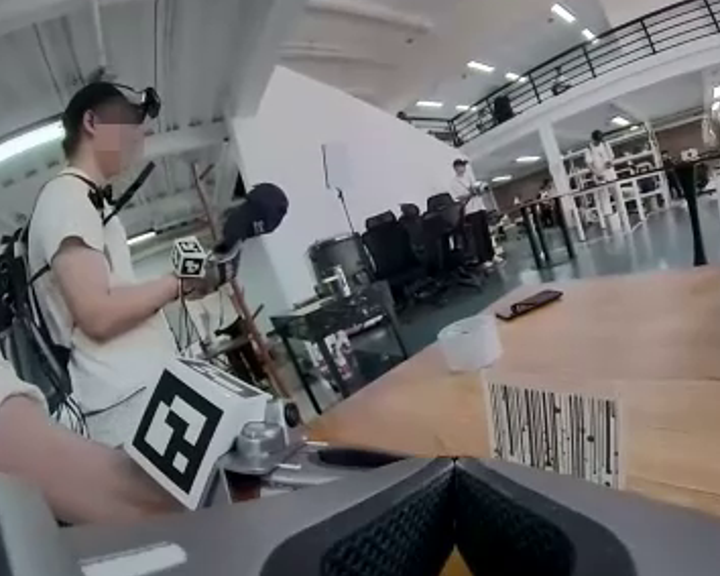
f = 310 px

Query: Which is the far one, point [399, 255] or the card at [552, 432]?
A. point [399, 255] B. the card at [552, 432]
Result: A.
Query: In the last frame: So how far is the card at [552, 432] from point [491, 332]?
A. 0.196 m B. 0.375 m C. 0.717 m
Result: B.
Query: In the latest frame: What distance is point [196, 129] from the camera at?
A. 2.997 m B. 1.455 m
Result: A.
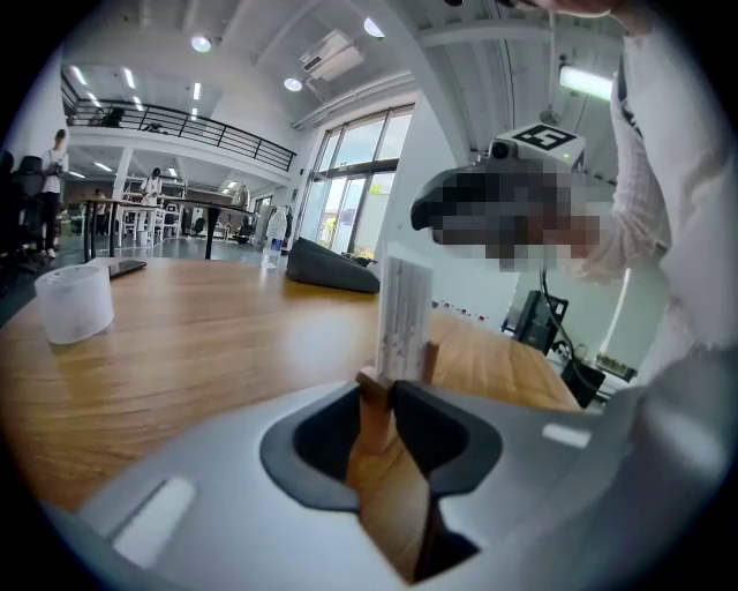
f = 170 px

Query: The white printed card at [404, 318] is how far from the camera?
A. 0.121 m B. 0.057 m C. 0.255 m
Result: A.
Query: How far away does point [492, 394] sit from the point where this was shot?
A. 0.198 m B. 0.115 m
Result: A.
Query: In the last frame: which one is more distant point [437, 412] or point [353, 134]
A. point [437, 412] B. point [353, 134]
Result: B.
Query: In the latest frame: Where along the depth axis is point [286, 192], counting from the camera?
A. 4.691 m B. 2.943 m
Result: A.
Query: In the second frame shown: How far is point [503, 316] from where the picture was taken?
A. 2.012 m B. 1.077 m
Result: A.
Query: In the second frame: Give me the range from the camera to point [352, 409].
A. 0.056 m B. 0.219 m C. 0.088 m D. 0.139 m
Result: C.
